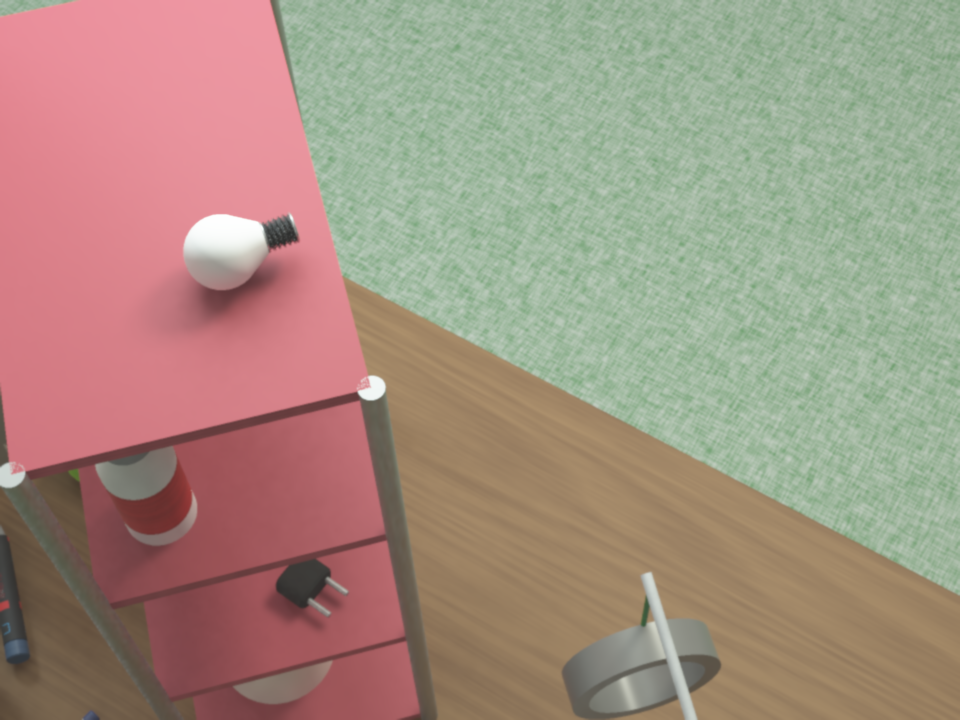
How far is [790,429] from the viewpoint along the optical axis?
206.8 cm

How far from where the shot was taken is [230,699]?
117.0cm

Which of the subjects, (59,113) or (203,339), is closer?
(203,339)

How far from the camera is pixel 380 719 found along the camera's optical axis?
1.158 metres

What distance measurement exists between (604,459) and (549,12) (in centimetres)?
137.0

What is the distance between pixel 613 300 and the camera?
2.184m

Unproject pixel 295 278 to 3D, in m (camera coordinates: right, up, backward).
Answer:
(-0.094, 0.042, -0.763)

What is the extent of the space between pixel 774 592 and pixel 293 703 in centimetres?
39.5

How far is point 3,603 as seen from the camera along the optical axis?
1.206 meters

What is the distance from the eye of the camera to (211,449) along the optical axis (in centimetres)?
90.4

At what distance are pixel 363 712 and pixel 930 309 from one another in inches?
50.88

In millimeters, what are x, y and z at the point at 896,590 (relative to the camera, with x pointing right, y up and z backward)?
(337, -187, -1211)

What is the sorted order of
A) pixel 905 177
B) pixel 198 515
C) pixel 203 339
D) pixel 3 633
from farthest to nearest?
pixel 905 177, pixel 3 633, pixel 198 515, pixel 203 339

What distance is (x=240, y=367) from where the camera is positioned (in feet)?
2.418

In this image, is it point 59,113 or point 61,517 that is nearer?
point 59,113

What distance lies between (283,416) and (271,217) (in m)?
0.116

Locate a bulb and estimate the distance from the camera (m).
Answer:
(233, 248), 0.733 m

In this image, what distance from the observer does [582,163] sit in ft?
7.596
